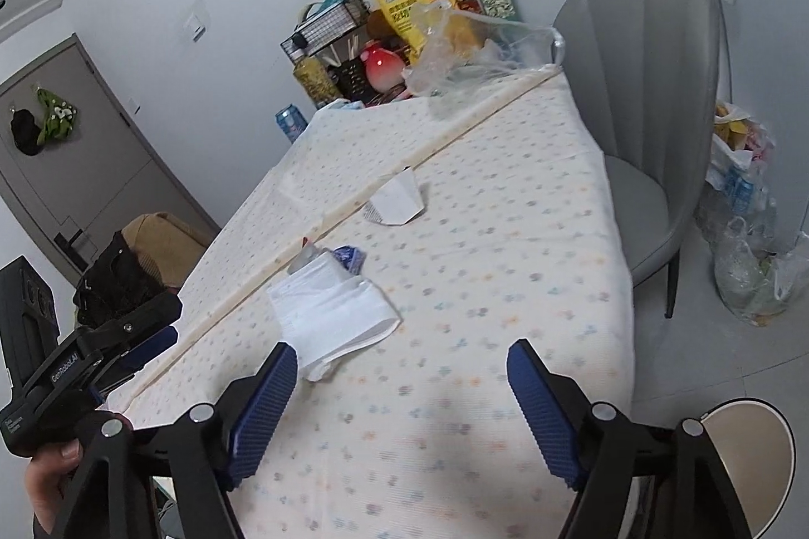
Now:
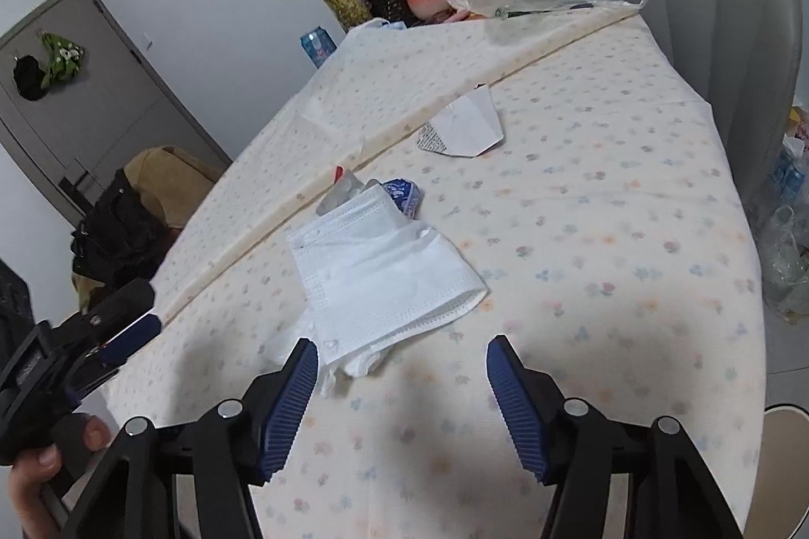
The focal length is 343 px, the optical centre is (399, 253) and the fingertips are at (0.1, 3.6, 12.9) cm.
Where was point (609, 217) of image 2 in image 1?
[491, 261]
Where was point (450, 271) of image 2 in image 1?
[377, 308]
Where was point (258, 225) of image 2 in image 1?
[245, 284]
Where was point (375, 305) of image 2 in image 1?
[326, 333]
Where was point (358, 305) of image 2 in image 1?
[315, 334]
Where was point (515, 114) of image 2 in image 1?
[437, 186]
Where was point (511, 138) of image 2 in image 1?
[431, 207]
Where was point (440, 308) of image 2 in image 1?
[368, 332]
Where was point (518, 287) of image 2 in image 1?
[422, 315]
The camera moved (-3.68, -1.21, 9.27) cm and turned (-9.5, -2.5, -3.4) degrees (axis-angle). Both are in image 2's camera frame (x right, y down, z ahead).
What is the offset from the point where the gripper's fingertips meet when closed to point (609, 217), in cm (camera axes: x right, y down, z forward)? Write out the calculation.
Same point in image 1: (491, 261)
Lens distortion: too large to triangulate
Depth ≈ 17.5 cm
Right of the camera ≈ 12.4 cm
Down from the camera ≈ -2.1 cm
Offset = (right, down, depth) − fingertips = (12.4, -2.1, 17.5) − (0.1, 3.6, 12.9) = (12.3, -5.7, 4.6) cm
Between the fingers? no
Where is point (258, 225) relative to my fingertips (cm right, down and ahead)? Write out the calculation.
Same point in image 1: (245, 284)
Lens distortion: small
With the camera's turn undone = (245, 284) rotated by (9.5, 2.5, 3.4) degrees = (263, 218)
Disparity in y = 218 − 225 = -7 px, too small to triangulate
Depth ≈ 33.1 cm
Right of the camera ≈ -14.5 cm
Down from the camera ≈ -2.9 cm
Offset = (right, down, depth) − fingertips = (-14.5, -2.9, 33.1) − (0.1, 3.6, 12.9) = (-14.6, -6.5, 20.2) cm
Between the fingers? no
